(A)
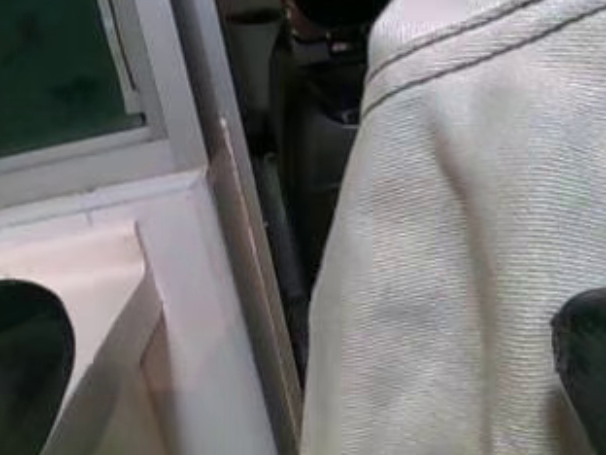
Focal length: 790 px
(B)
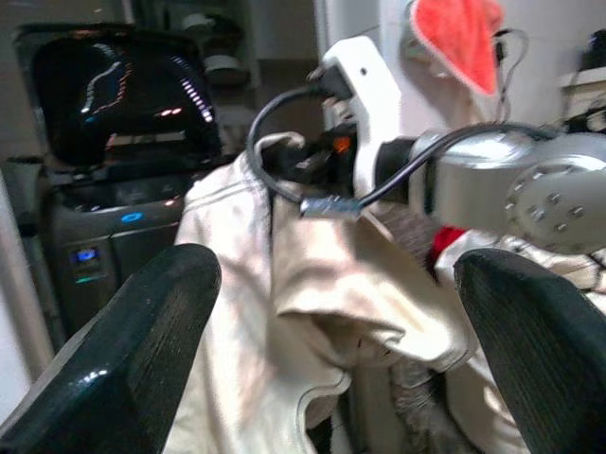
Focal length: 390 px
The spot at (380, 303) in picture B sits 26.6 cm from the camera.
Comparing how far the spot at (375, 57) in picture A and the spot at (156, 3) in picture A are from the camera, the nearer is the spot at (375, 57) in picture A.
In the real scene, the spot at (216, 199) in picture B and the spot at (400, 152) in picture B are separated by 15.6 cm, point to point.
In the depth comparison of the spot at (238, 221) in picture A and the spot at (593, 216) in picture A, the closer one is the spot at (593, 216) in picture A.
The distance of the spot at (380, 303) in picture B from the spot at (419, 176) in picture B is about 9.2 cm.
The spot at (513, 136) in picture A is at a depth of 11.9 cm.
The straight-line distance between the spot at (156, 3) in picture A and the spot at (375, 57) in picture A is 40.7 cm.
